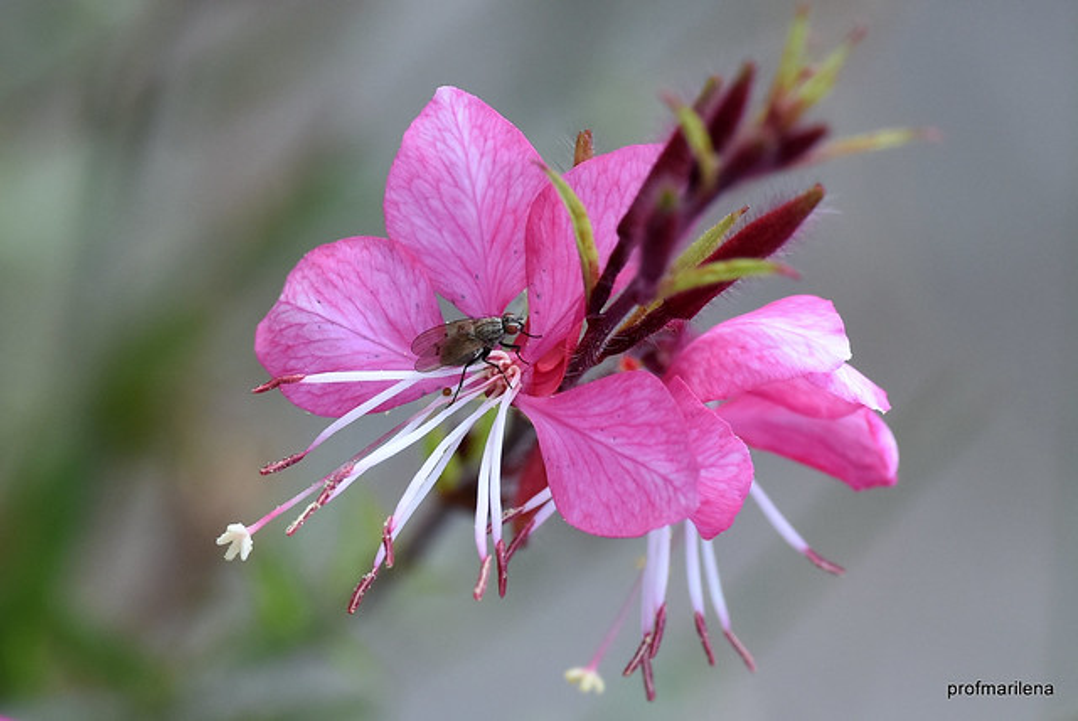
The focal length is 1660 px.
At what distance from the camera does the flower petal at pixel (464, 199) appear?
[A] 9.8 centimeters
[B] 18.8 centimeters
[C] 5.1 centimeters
A
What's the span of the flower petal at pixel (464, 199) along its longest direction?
1.4 centimeters
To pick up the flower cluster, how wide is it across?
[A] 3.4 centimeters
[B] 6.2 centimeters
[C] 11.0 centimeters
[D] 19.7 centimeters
A
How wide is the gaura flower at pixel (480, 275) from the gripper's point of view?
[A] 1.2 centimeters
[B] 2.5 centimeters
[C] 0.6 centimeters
B
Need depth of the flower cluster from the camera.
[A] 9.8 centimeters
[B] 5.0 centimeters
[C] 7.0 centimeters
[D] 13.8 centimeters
A
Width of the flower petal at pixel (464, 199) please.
0.9 centimeters
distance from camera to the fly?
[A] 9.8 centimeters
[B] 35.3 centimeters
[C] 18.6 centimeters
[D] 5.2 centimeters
A
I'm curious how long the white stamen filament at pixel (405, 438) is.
1.1 centimeters
